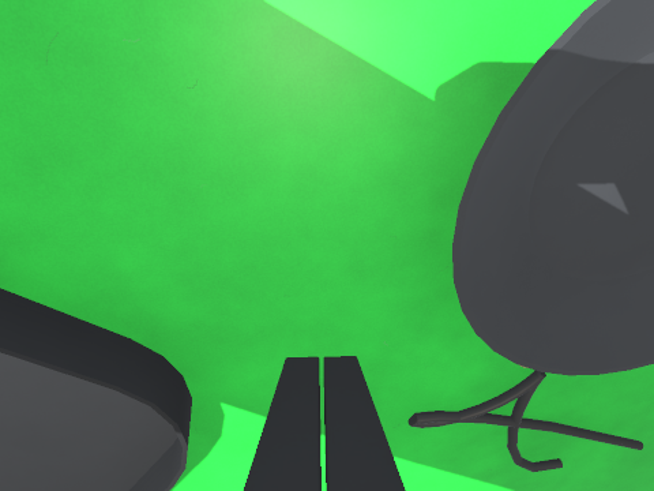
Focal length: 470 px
**Question:** So how far away from us is the surface at (x=244, y=332) in this picture?
1) 40.1 cm
2) 20.1 cm
**Answer:** 2

**Question:** So how far away from us is the plate at (x=619, y=192) in this picture?
1) 29.4 cm
2) 73.0 cm
3) 46.3 cm
4) 18.6 cm
**Answer:** 4

**Question:** So how far away from us is the surface at (x=87, y=483) in this picture?
1) 23.7 cm
2) 50.6 cm
3) 11.1 cm
4) 5.2 cm
**Answer:** 1

**Question:** So how far away from us is the surface at (x=269, y=124) in this picture?
1) 7.6 cm
2) 15.2 cm
3) 21.5 cm
4) 10.7 cm
**Answer:** 2

**Question:** So how far away from us is the surface at (x=149, y=152) in this picture?
1) 15.0 cm
2) 29.4 cm
3) 7.7 cm
4) 3.9 cm
**Answer:** 1

